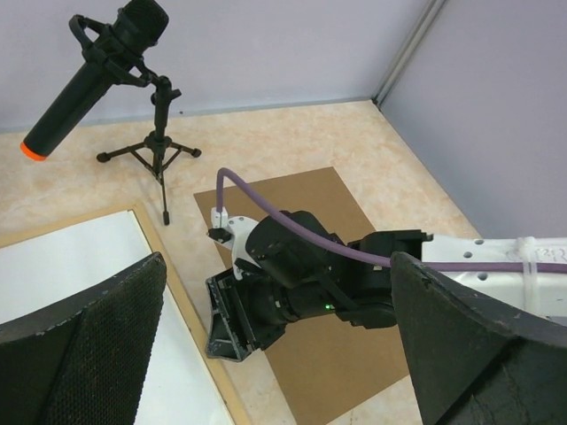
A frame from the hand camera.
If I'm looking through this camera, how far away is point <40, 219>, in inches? 21.5
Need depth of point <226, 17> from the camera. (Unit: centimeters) 65.4
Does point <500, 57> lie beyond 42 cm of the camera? Yes.
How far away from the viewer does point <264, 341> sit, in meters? 0.436
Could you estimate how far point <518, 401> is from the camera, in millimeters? 70
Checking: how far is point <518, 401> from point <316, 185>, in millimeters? 690
